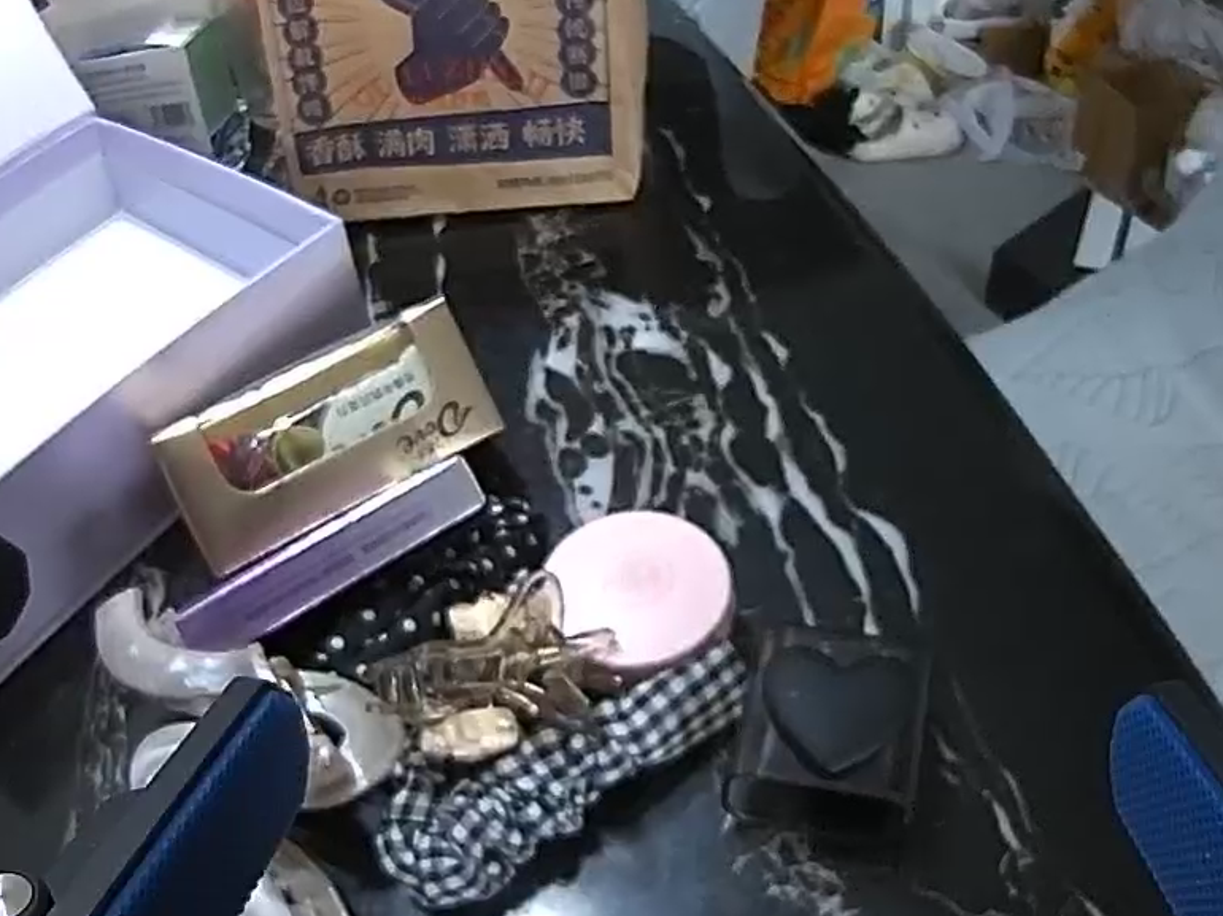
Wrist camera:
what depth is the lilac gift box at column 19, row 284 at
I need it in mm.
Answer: The depth is 396 millimetres.
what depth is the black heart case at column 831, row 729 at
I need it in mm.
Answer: The depth is 206 millimetres.
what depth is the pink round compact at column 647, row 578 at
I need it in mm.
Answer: The depth is 253 millimetres.
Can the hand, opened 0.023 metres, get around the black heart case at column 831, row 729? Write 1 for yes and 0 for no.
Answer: 0
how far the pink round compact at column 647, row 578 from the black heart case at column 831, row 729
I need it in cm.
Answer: ~6.8 centimetres
